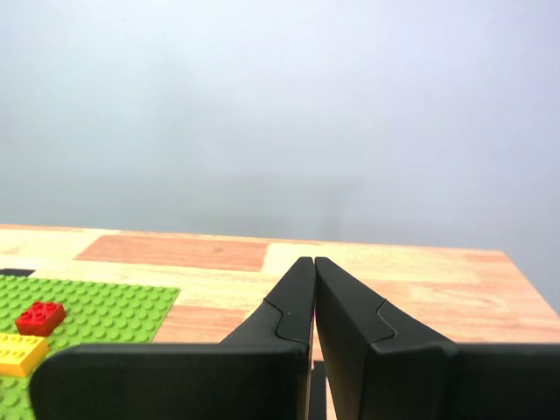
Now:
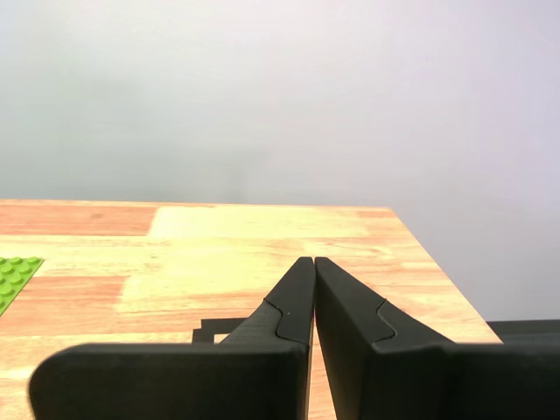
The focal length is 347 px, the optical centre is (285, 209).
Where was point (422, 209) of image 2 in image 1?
[538, 242]
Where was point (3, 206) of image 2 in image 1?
[147, 238]
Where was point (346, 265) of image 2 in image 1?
[453, 314]
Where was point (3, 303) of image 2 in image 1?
[154, 327]
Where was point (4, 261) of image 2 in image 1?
[152, 289]
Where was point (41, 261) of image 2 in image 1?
[178, 291]
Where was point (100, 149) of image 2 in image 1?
[212, 179]
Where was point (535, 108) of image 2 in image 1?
out of view
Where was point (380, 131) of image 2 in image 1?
[487, 159]
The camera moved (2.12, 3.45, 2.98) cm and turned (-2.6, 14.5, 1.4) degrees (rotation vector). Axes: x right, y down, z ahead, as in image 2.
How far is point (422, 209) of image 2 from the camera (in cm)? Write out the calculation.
Same point in image 1: (538, 242)
Lens distortion: small
With the camera's turn undone = (538, 242) rotated by (2.6, -14.5, -1.4) degrees = (422, 218)
Disparity in y = 218 - 209 = 9 px, too small to triangulate
Depth ≈ 117.5 cm
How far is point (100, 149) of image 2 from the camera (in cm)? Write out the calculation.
Same point in image 1: (212, 179)
Lens distortion: small
With the camera's turn undone = (212, 179) rotated by (2.6, -14.5, -1.4) degrees = (111, 163)
Disparity in y = 163 - 149 = 14 px
Pixels from centre = 163 - 209 = -46 px
Depth = (focal length · move down - pixels from centre · move ahead) / disparity = (347 · 3.45 - (-46) · 2.98) / 14 = (1197.15 - (-137.08)) / 14 = 1334.23 / 14 = 95.3 cm
